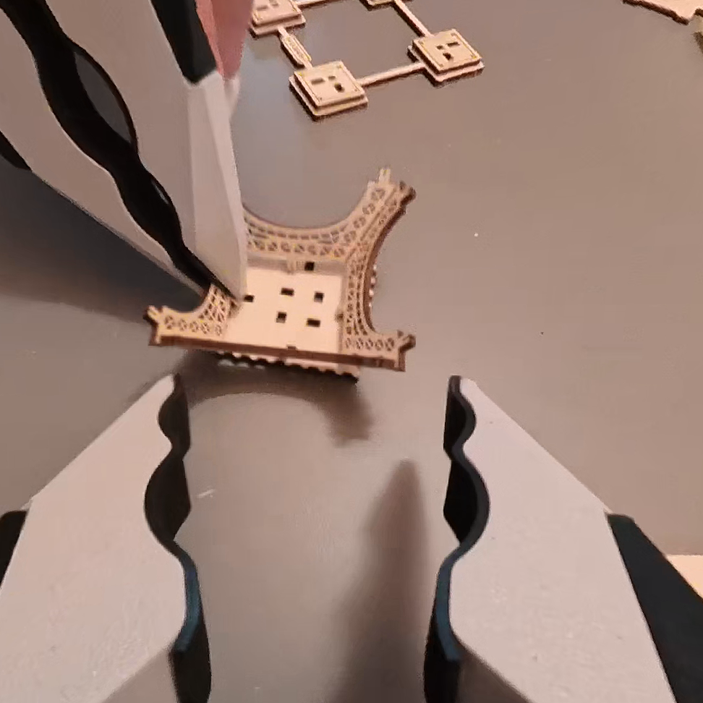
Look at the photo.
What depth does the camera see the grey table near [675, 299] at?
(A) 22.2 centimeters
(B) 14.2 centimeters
A
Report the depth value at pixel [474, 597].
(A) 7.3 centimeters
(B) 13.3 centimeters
A
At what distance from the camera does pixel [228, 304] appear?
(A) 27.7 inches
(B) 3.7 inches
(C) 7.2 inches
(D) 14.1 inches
C
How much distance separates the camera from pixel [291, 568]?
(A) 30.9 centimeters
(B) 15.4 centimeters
B
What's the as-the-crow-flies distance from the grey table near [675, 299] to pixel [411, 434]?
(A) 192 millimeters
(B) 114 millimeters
B
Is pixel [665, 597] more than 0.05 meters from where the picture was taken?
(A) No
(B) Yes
B
